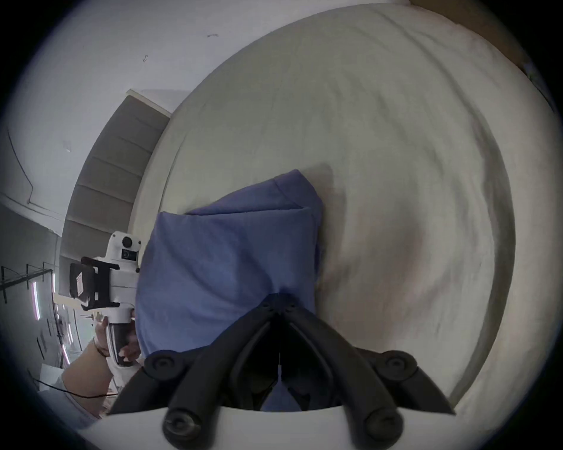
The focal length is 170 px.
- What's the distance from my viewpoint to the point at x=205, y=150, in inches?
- about 9.1 inches
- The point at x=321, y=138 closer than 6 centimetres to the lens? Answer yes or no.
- no
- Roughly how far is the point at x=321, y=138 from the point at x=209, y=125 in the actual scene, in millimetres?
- about 245 millimetres
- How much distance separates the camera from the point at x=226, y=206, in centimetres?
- about 14.9 centimetres
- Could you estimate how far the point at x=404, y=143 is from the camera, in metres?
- about 0.087 metres
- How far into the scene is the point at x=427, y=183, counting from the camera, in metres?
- about 0.075 metres
